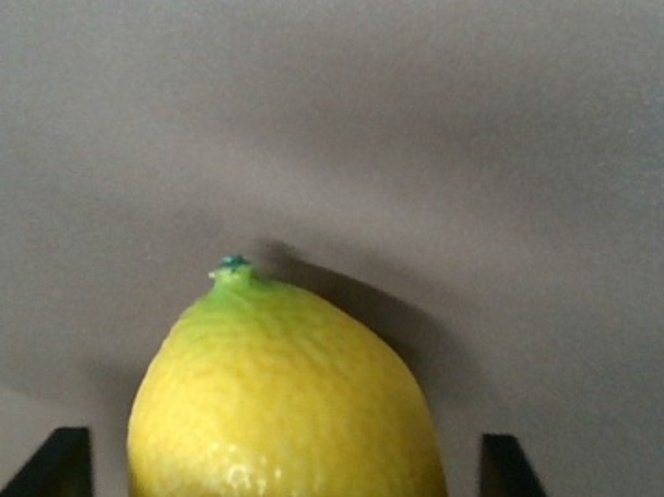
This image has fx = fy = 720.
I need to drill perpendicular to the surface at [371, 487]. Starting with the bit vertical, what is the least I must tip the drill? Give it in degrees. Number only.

43

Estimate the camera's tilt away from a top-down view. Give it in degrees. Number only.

20

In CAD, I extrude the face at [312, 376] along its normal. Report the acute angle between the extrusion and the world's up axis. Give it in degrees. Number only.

67

